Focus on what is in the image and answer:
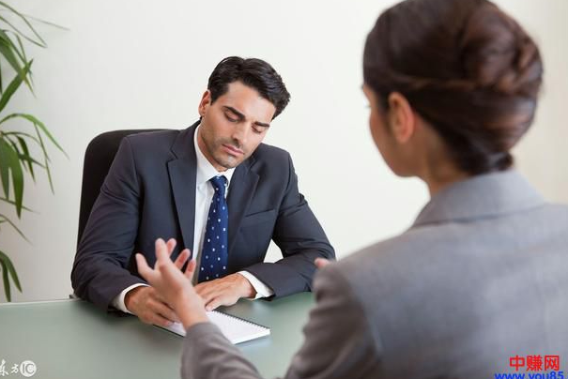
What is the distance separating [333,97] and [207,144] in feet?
4.68

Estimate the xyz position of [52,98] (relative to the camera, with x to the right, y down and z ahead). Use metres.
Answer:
(-1.08, -0.42, 3.26)

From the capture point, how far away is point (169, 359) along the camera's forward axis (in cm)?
147

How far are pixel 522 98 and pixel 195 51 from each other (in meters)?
2.60

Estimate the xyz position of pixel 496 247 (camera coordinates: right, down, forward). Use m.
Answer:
(0.27, 0.07, 0.89)

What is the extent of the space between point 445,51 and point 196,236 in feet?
4.92

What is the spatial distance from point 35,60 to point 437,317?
2803 millimetres

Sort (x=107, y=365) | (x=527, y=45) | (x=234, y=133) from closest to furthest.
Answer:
1. (x=527, y=45)
2. (x=107, y=365)
3. (x=234, y=133)

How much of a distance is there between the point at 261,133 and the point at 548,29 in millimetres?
2034

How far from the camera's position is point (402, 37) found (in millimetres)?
916

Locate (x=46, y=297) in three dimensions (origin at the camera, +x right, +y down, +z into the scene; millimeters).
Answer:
(-1191, 544, 3503)

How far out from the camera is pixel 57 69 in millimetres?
3235

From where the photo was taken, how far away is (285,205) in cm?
236

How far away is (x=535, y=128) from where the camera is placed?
3616 mm

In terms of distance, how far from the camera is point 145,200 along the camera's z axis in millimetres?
2184

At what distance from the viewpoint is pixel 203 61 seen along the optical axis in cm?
336

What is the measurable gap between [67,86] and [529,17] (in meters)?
2.33

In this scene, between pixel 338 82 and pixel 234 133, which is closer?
pixel 234 133

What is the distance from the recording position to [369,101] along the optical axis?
1.02 metres

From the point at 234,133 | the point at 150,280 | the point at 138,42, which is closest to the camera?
the point at 150,280

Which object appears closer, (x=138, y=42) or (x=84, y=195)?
(x=84, y=195)

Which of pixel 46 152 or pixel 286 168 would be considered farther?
pixel 46 152

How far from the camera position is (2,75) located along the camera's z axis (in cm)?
318
